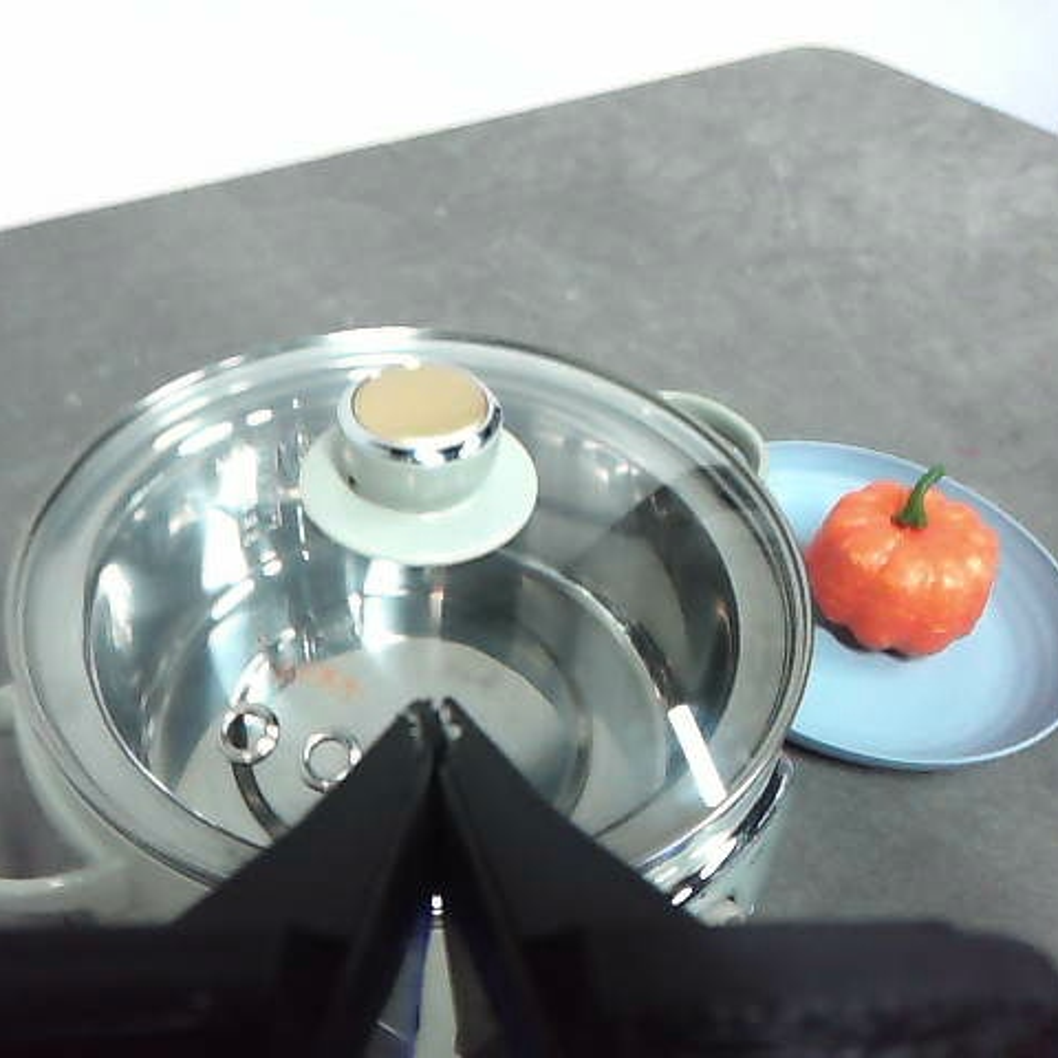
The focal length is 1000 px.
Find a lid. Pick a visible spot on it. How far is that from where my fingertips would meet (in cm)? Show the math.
Where the fingertips would meet: pixel (432, 732), depth ≈ 13.3 cm
Lid: pixel (243, 717), depth ≈ 25.7 cm
Forward = object depth − fingertip depth = 25.7 − 13.3 = 12.4 cm
Right of the fingertips ≈ -4.9 cm
Down from the fingertips ≈ 2.1 cm
Straight-line distance = √(forward² + right² + down²) = √(12.4² + (-4.9)² + 2.1²) = 13.5 cm
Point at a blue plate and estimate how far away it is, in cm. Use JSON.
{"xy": [973, 704], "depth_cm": 44.3}
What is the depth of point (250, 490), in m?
0.377
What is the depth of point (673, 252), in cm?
72.5
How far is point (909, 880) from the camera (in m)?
0.390
